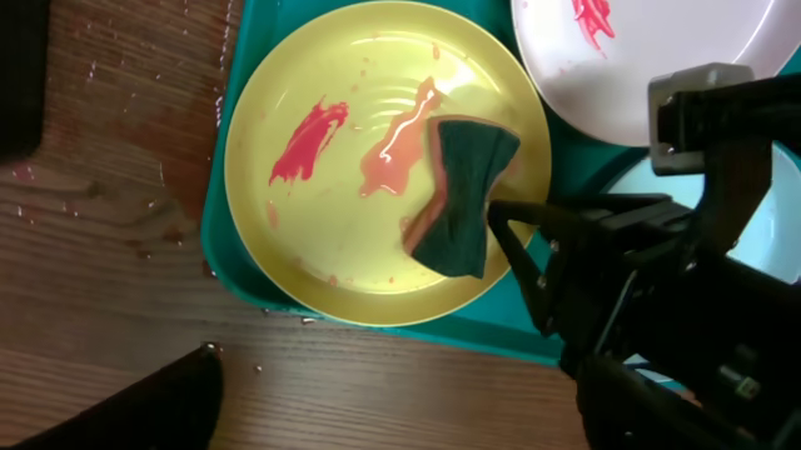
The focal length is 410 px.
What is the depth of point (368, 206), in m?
0.25
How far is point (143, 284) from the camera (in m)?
0.25
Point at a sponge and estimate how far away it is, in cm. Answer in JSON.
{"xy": [473, 145], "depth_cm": 22.8}
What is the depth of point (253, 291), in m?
0.25
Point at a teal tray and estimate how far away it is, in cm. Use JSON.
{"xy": [491, 326], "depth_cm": 29.6}
